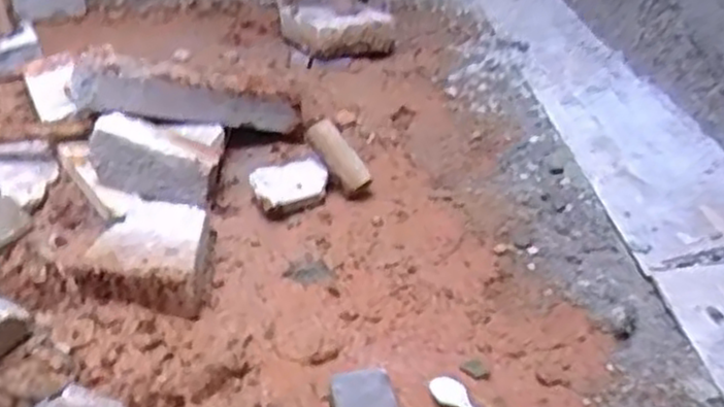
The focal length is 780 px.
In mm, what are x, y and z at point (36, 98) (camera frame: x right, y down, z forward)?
(-685, -221, 1639)

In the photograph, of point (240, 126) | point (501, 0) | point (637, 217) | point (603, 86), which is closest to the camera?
point (637, 217)

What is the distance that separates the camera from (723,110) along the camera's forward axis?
131.1 cm

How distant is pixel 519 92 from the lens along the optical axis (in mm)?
1666

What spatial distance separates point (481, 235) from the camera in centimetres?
123.9

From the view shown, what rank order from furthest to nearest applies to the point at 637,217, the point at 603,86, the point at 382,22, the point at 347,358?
1. the point at 382,22
2. the point at 603,86
3. the point at 637,217
4. the point at 347,358

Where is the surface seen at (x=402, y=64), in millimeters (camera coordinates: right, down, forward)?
(96, -329, 1842)

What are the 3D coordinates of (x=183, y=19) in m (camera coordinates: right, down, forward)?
(-0.514, -0.530, 2.237)

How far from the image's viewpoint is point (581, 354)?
3.401ft

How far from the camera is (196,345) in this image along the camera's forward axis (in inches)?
42.52

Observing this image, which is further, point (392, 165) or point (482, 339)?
point (392, 165)

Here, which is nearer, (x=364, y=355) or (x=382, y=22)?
(x=364, y=355)

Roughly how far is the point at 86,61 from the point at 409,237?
2.186ft

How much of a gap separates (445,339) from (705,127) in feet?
2.141

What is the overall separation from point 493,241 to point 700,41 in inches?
20.58

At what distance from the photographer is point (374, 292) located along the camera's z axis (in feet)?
3.765

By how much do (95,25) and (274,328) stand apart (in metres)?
1.530

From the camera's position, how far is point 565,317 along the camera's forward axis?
109.2cm

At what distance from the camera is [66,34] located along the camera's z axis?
86.67 inches

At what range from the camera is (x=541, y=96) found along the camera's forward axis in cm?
162.6

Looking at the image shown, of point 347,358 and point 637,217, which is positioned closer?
point 347,358

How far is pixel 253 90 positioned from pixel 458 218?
1.521 feet

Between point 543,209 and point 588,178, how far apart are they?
0.120 metres
